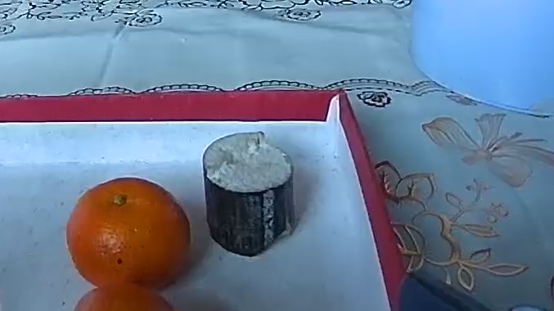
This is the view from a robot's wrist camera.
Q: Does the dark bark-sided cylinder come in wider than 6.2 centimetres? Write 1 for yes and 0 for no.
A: 0
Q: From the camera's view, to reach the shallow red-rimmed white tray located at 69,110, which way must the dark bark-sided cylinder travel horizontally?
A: left
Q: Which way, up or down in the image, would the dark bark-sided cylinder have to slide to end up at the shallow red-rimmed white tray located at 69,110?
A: up
